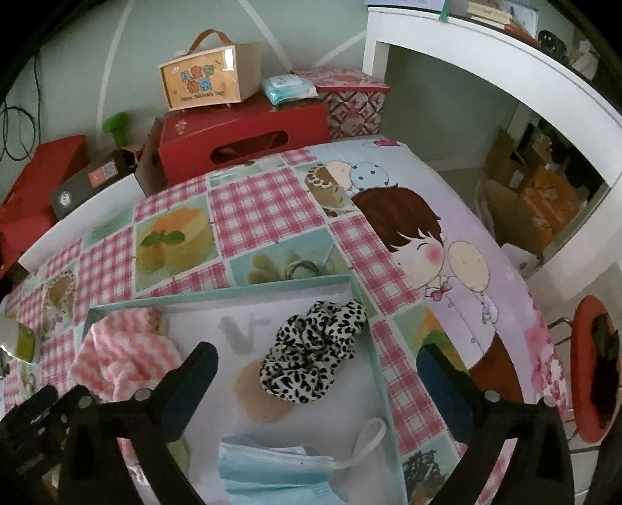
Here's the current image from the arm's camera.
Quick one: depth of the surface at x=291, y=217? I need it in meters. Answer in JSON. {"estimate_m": 0.275}
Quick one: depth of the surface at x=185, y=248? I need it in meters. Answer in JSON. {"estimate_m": 0.250}
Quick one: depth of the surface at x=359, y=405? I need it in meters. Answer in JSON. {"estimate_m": 0.173}
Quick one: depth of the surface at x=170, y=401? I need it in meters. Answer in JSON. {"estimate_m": 0.062}
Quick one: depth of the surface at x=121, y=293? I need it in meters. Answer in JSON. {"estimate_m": 0.217}
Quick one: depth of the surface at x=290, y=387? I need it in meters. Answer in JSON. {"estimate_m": 0.152}
